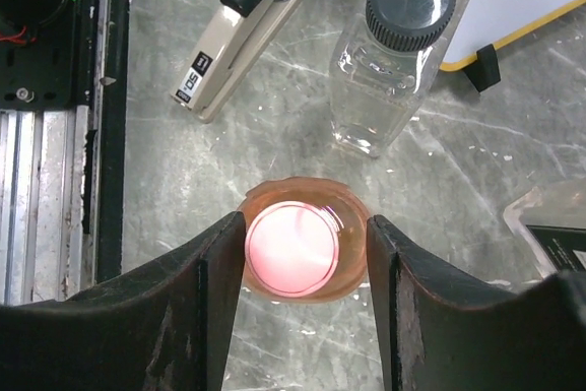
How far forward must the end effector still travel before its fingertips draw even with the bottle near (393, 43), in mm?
63 millimetres

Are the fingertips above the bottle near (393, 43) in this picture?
no

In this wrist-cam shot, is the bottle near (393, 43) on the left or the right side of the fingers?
right

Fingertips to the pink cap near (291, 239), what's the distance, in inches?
0.5 inches

